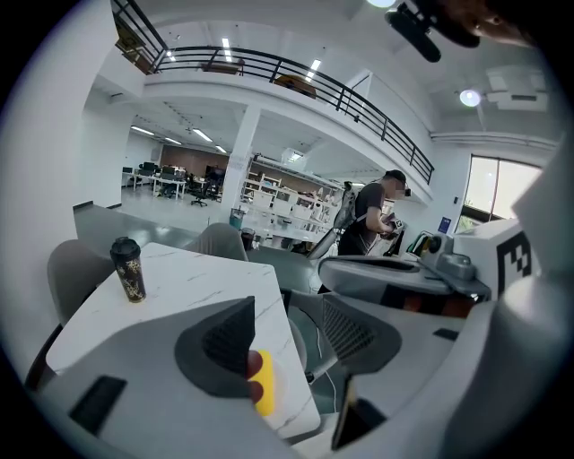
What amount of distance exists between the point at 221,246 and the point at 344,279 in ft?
3.29

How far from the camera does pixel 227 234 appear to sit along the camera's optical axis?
0.94 metres

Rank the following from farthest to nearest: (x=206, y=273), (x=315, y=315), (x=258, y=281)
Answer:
1. (x=315, y=315)
2. (x=258, y=281)
3. (x=206, y=273)

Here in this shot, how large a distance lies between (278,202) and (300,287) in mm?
1495

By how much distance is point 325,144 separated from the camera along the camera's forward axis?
8.486ft

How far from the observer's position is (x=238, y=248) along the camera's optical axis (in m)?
0.94

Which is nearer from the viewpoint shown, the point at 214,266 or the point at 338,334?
the point at 338,334

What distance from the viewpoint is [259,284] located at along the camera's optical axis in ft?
1.86

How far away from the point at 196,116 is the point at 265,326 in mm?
4364

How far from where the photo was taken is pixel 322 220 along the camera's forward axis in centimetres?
285.1

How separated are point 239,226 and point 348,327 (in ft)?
7.26

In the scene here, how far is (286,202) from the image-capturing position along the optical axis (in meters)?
2.45

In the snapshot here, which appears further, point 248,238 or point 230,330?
point 248,238

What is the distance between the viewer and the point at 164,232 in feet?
6.79

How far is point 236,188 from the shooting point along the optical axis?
2050 millimetres

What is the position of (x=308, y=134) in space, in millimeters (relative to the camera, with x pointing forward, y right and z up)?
(2650, 480, 2117)

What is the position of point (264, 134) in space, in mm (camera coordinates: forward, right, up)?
(3039, -579, 2458)
